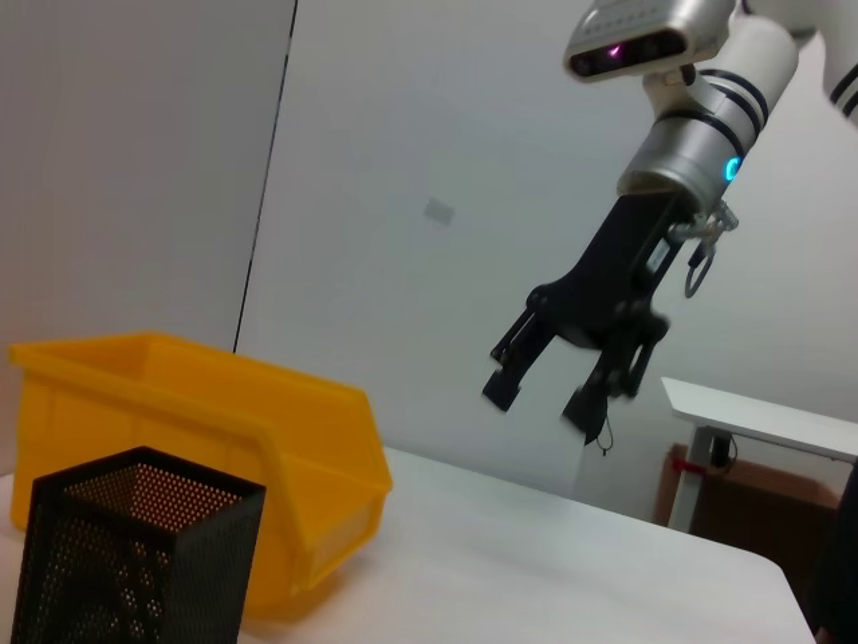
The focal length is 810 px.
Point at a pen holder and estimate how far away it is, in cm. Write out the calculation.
Position in the image: (134, 550)
Edge pixels: (25, 537), (251, 569)
Apparent size = sqrt((251 - 25)^2 + (569 - 537)^2) = 228 px
Physical size ≈ 9.9 cm
Depth = focal length * physical size / apparent size = 810 * 9.9 / 228 = 35.2 cm
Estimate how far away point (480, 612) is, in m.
0.553
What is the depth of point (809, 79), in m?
2.543
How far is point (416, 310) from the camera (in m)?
0.883
